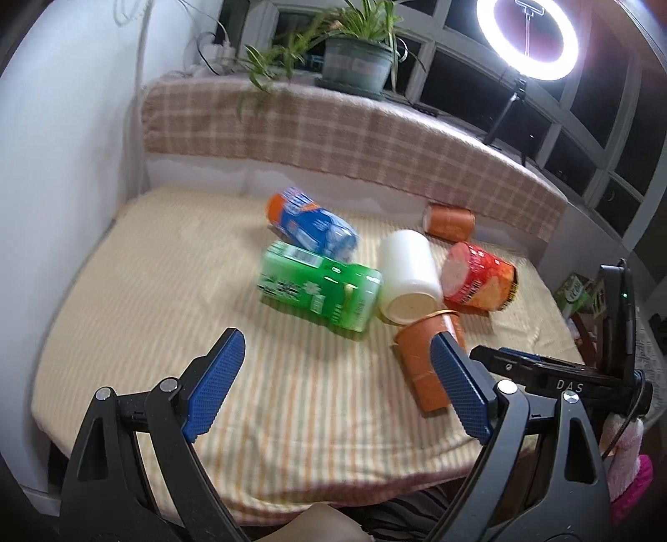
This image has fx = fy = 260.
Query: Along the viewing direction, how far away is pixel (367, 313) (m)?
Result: ~0.231 m
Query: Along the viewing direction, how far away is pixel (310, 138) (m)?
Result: ~0.362 m
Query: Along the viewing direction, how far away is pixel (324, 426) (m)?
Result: ~0.187 m
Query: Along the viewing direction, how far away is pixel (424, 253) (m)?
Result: ~0.284 m
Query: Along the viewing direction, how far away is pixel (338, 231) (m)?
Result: ~0.289 m
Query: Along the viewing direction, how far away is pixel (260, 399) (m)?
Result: ~0.193 m
